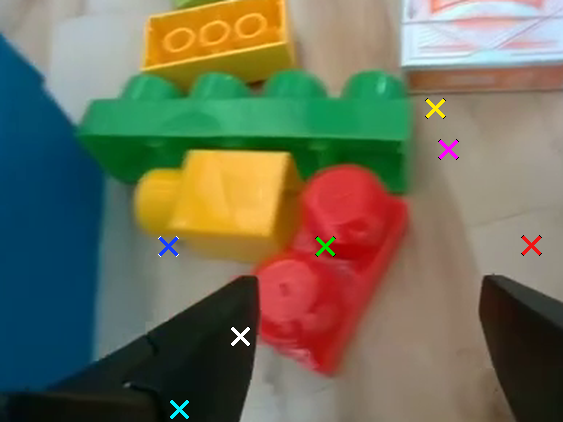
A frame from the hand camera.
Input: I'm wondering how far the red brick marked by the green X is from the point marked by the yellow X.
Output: 86 millimeters
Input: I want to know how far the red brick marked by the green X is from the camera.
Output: 143 millimeters
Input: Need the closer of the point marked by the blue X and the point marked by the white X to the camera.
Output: the point marked by the white X
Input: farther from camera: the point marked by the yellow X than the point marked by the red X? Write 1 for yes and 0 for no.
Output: 1
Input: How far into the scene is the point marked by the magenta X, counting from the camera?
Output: 180 millimeters
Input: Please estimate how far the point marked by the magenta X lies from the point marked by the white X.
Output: 126 millimeters
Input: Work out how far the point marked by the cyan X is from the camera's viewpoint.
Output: 65 millimeters
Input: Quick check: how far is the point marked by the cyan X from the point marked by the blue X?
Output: 136 millimeters
